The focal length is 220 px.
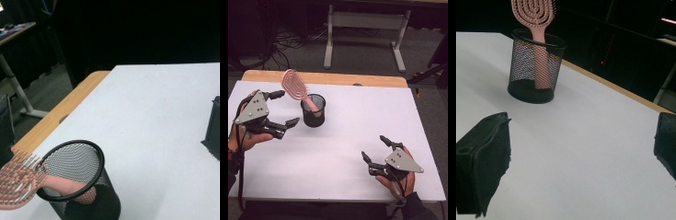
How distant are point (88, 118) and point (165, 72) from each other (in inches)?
9.16

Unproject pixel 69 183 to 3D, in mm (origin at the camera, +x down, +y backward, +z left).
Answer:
(96, -283, 53)

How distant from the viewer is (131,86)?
0.570m

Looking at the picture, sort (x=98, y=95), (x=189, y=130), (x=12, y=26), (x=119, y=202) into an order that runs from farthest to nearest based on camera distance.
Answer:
1. (x=12, y=26)
2. (x=98, y=95)
3. (x=189, y=130)
4. (x=119, y=202)

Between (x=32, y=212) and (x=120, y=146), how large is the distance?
0.183 m

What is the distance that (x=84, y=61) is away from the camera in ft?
5.290

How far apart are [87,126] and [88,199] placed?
0.252 m

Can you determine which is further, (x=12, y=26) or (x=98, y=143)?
(x=12, y=26)

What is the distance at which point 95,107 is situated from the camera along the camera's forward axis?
0.534 metres

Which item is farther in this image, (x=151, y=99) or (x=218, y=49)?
(x=218, y=49)

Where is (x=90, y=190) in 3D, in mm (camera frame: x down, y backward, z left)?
(88, -239, 22)

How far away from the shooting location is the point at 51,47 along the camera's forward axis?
8.428ft

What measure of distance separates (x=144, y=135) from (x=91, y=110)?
0.167m

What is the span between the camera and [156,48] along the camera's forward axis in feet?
4.359

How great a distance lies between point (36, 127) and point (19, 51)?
1965mm

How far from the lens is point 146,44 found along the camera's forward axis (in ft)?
4.418

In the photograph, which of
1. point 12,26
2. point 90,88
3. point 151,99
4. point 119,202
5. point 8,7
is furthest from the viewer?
point 8,7

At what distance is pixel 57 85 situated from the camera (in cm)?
229.7

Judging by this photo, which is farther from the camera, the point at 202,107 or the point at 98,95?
the point at 98,95

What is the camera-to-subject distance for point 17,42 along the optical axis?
1204 mm

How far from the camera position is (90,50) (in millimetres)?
1564

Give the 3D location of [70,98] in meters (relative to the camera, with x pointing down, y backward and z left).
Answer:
(-0.033, -0.650, 0.119)

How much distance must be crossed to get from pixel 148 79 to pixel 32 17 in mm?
2163
